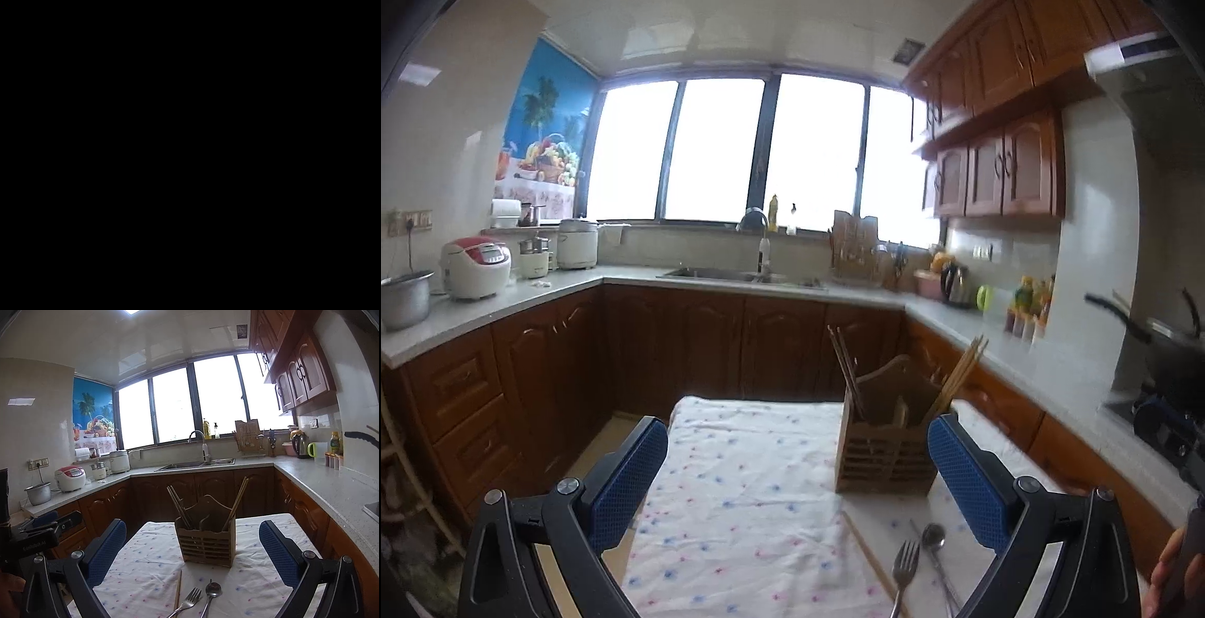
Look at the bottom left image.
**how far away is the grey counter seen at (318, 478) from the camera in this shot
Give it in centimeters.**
It's 60.4 centimeters away.

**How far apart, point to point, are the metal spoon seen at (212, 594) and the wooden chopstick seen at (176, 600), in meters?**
Close to 0.079 meters.

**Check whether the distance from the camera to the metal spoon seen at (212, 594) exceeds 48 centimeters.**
No.

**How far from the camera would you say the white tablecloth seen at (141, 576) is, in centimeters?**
I'd estimate 34.1 centimeters.

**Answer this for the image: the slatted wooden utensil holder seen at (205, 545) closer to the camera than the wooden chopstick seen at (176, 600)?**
No.

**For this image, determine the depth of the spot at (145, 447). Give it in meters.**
Estimated at 2.243 meters.

